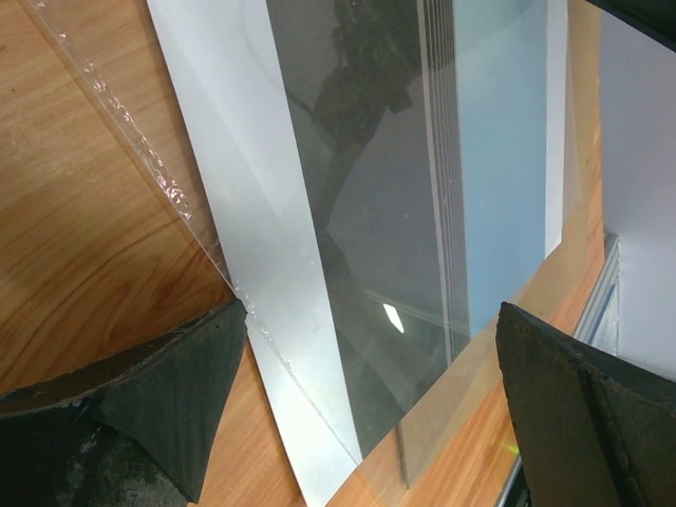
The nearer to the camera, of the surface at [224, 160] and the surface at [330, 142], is the surface at [224, 160].
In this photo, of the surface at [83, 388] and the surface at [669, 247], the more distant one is the surface at [669, 247].
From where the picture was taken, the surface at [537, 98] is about 290 mm away.
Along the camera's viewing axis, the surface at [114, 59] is 114 mm out.
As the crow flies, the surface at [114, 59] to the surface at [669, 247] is 634 mm.
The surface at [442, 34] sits 201 mm from the camera.
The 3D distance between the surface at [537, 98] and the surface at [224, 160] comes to 235 mm.
